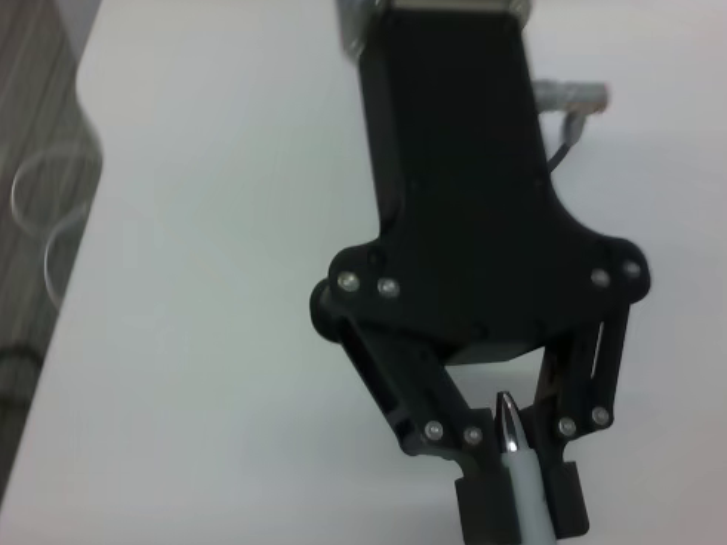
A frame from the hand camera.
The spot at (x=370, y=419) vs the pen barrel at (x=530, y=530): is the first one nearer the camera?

no

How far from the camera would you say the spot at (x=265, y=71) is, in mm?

415 millimeters

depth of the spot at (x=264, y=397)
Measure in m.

0.314 meters

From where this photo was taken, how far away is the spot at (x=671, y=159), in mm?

381 millimeters

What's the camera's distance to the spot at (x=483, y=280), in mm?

186 millimeters

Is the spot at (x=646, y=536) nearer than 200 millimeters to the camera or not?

no

